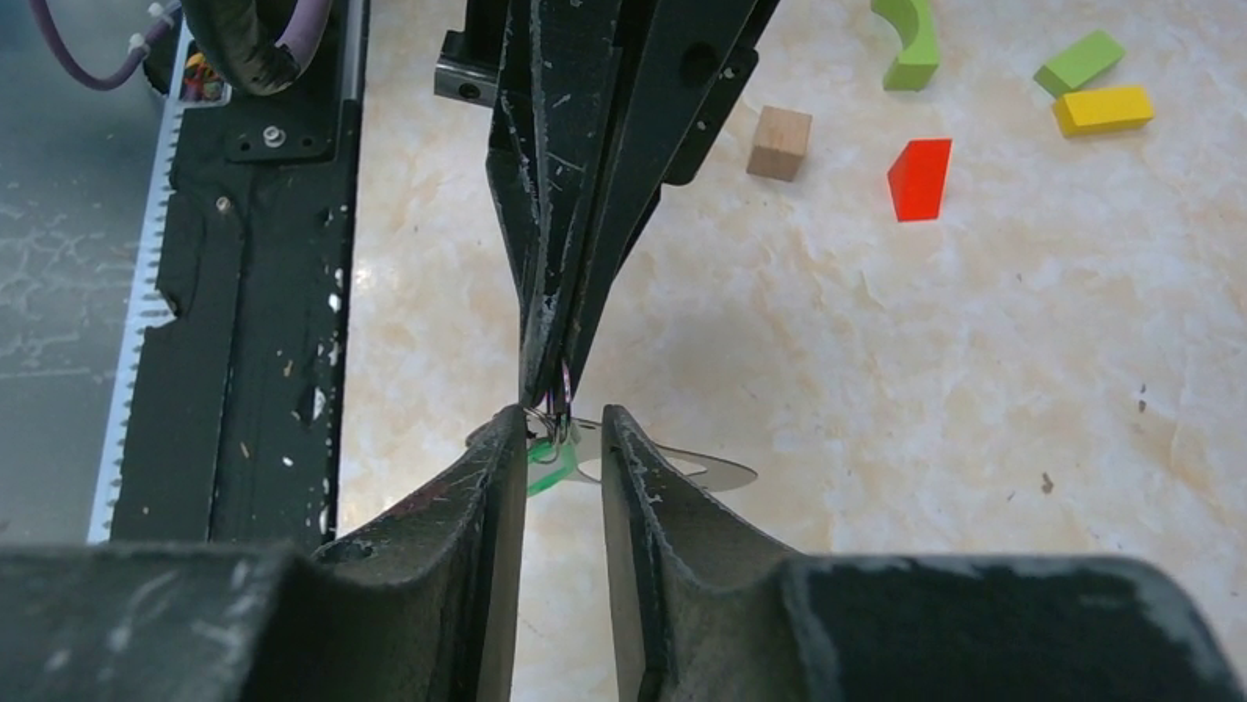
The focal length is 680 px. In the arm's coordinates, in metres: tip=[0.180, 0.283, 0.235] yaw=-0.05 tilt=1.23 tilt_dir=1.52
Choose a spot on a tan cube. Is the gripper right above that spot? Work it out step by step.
Tan cube: at (779, 141)
Going straight down, the gripper lands at: (575, 521)
Gap right in the image ≈ 0.120 m
Gap up in the image ≈ 0.212 m
Image right, in the arm's axes = (cos(yaw), sin(yaw)) = (cos(-0.05), sin(-0.05)) = (0.999, -0.050)
Image up, in the arm's axes = (-sin(yaw), cos(yaw)) = (0.050, 0.999)
Move = gap right · image right + gap up · image up = 0.120 · (0.999, -0.050) + 0.212 · (0.050, 0.999) = (0.130, 0.206) m
Goal = tip + move = (0.180, 0.283) + (0.130, 0.206) = (0.310, 0.489) m
Length of the move = √(0.130² + 0.206²) = 0.244 m
Lined up (within 0.02 m)? 0.244 ≥ 0.02, so no
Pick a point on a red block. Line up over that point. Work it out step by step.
Red block: at (918, 180)
Going straight down, the gripper lands at: (575, 521)
Gap right in the image ≈ 0.203 m
Gap up in the image ≈ 0.192 m
Image right, in the arm's axes = (cos(yaw), sin(yaw)) = (cos(-0.05), sin(-0.05)) = (0.999, -0.050)
Image up, in the arm's axes = (-sin(yaw), cos(yaw)) = (0.050, 0.999)
Move = gap right · image right + gap up · image up = 0.203 · (0.999, -0.050) + 0.192 · (0.050, 0.999) = (0.212, 0.182) m
Goal = tip + move = (0.180, 0.283) + (0.212, 0.182) = (0.392, 0.465) m
Length of the move = √(0.212² + 0.182²) = 0.279 m
Already lined up (within 0.02 m)? 0.279 ≥ 0.02, so no
